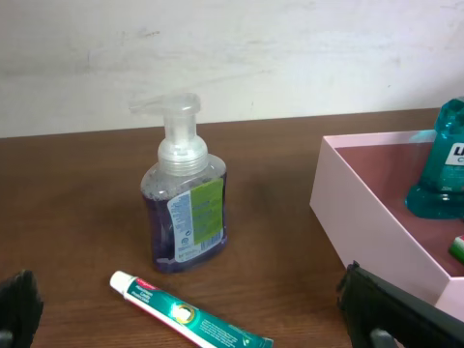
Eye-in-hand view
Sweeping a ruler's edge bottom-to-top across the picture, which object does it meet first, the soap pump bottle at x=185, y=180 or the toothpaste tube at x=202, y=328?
the toothpaste tube

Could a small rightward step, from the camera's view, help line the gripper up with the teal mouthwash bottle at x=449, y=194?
yes

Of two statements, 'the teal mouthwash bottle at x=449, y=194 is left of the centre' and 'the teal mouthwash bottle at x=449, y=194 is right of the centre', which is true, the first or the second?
the second

